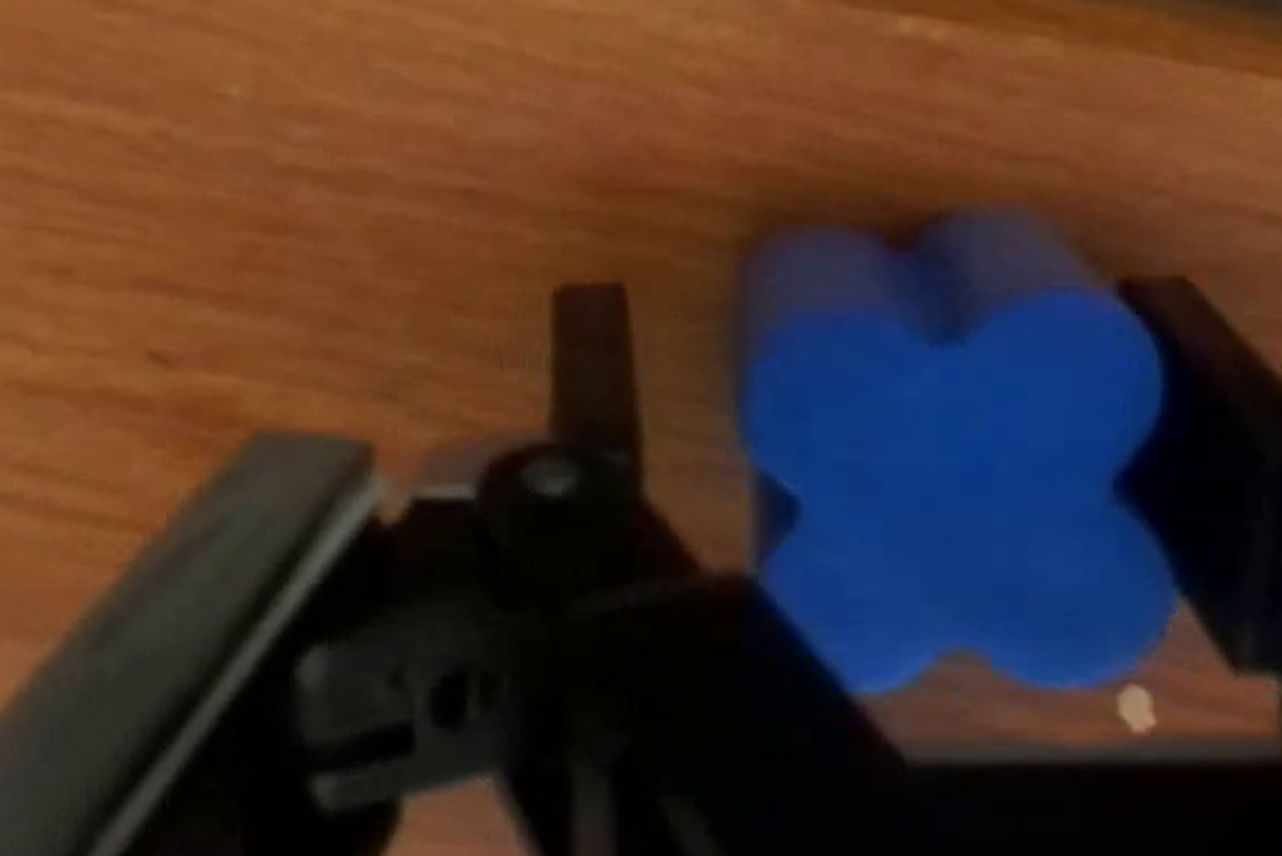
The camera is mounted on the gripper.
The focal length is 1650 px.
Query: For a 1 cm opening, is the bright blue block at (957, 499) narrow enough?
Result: no
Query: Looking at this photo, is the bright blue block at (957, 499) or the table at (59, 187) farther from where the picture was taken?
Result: the table
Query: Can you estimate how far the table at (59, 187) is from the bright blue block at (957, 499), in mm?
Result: 106 mm
